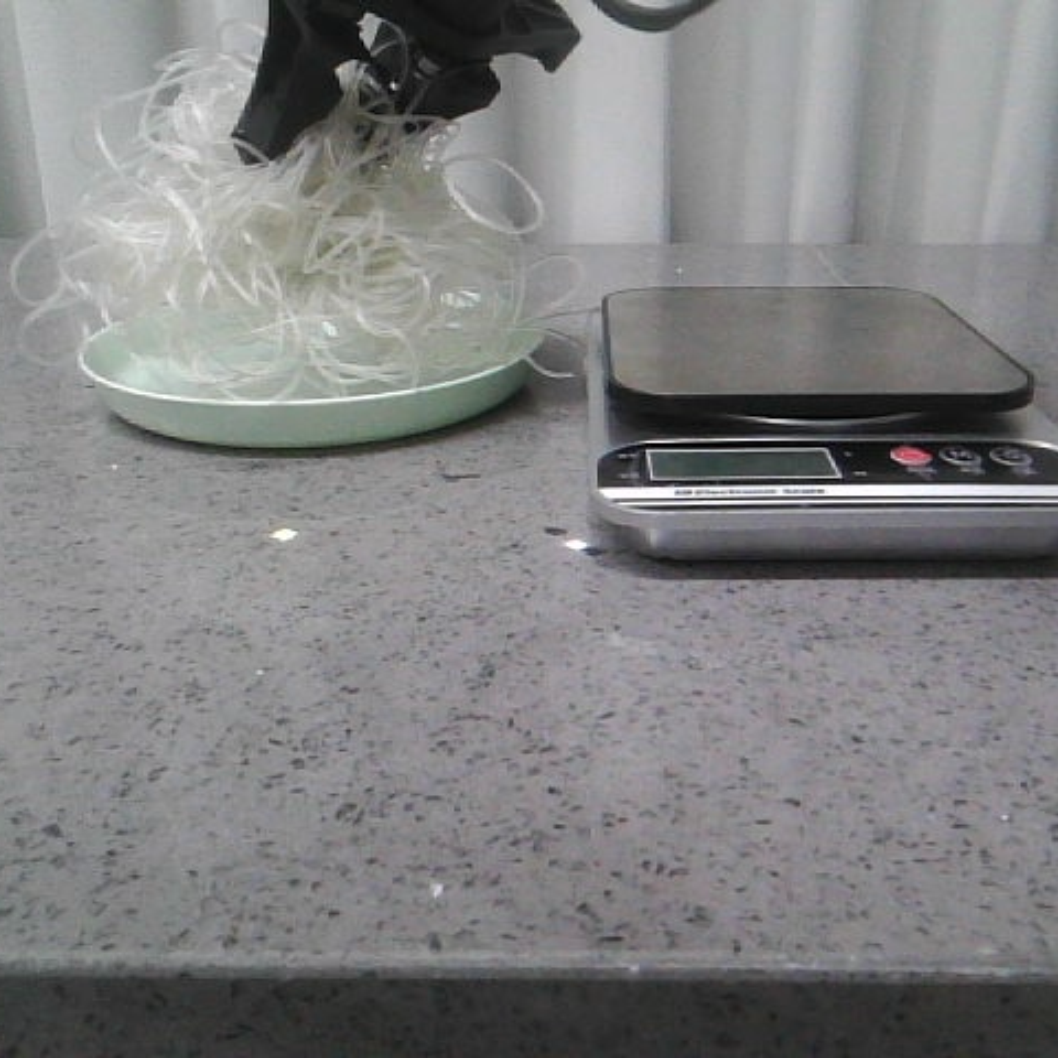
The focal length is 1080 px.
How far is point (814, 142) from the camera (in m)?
0.738
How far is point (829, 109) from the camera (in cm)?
72.7
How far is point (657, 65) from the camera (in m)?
0.717
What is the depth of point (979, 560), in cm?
30.0
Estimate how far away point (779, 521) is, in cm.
28.4
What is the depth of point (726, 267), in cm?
84.5
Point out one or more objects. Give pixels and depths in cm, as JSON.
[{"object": "black silver kitchen scale", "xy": [794, 419], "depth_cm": 34.0}]
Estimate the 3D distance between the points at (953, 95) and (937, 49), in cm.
3.4
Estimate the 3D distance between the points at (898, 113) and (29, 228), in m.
0.669
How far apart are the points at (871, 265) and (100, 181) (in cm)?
55.7
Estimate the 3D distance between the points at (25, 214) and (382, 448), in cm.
63.2
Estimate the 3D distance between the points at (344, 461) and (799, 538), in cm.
16.8
